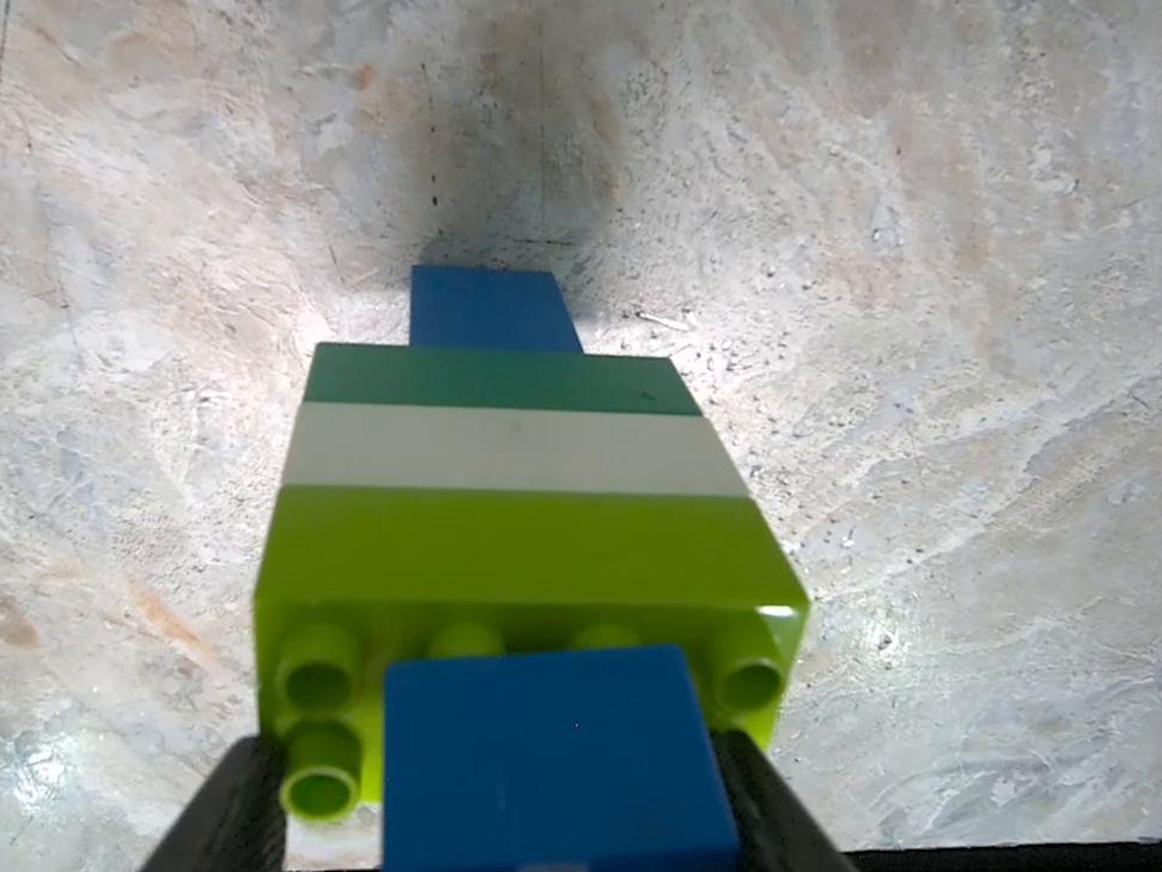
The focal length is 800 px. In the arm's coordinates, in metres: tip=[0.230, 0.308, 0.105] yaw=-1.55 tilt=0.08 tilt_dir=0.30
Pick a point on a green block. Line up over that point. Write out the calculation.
Green block: at (518, 535)
Spot straight below the gripper: (492, 377)
Gap right in the picture ~ 0.003 m
Gap up in the picture ~ 0.023 m (as if seen from straight overhead; perspective puts the point's pixel below the landing spot)
Picture right, in the arm's axes = (cos(yaw), sin(yaw)) = (cos(-1.55), sin(-1.55)) = (0.021, -1.000)
Picture up, in the arm's axes = (-sin(yaw), cos(yaw)) = (1.000, 0.021)
Move = gap right * picture right + gap up * picture up = 0.003 * (0.021, -1.000) + 0.023 * (1.000, 0.021) = (0.023, -0.003) m
Target = tip + move = (0.230, 0.308) + (0.023, -0.003) = (0.253, 0.305) m
Distance to move = sqrt(0.023**2 + (-0.003)**2) = 0.023 m
Lined up before moving (within 0.02 m)? 0.023 >= 0.02, so no
